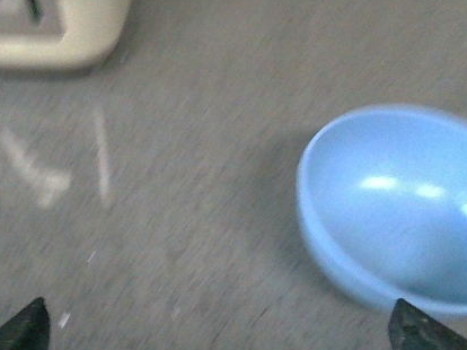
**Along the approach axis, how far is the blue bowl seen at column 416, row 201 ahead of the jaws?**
17.2 cm

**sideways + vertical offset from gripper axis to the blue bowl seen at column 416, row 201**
right 14.5 cm / down 6.1 cm

